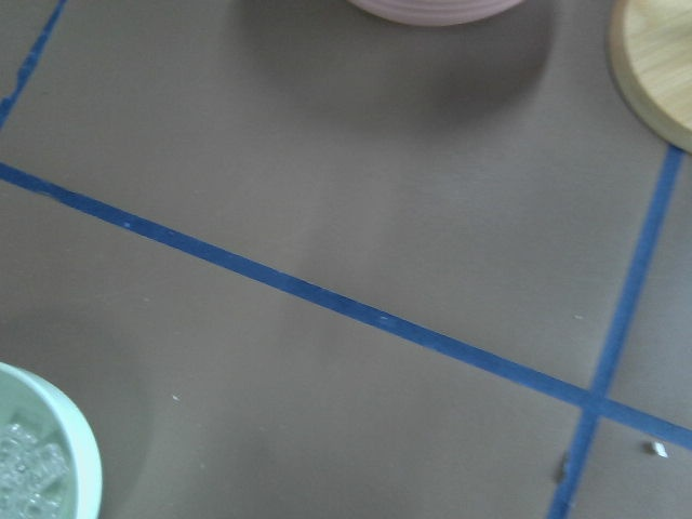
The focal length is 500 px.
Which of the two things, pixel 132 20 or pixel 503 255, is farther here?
pixel 132 20

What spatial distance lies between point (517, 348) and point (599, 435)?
64mm

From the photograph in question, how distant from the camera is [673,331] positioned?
0.944 ft

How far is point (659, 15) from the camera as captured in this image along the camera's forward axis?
308 mm

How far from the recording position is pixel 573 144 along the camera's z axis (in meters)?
0.309

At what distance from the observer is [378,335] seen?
0.292 m

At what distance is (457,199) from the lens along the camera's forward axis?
30.5 cm

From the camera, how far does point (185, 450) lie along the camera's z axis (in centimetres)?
28.3

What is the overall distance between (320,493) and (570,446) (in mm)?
141

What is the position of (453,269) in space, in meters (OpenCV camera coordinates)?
(0.063, 0.007, 0.298)

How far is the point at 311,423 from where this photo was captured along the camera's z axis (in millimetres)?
284

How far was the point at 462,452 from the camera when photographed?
10.98 inches

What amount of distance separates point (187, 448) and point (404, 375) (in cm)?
13.0

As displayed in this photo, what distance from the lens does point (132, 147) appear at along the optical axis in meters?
0.318

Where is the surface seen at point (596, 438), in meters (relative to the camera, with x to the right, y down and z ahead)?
(0.139, 0.101, 0.278)

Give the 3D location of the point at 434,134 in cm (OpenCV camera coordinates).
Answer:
(5.4, -7.7, 31.3)

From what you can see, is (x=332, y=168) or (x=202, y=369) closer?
(x=202, y=369)

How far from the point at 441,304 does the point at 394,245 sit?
0.146 ft

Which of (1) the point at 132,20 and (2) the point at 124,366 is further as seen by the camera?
(1) the point at 132,20

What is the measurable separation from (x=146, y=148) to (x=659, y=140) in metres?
0.319

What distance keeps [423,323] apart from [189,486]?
0.160 m
